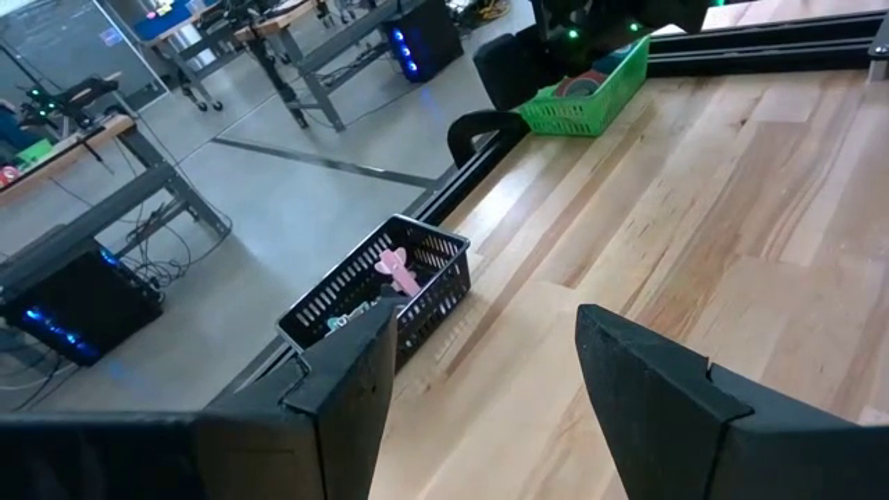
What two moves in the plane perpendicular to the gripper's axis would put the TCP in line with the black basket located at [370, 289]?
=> 8.6cm to the left and 12.5cm down
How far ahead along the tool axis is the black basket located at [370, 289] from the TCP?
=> 29.9cm
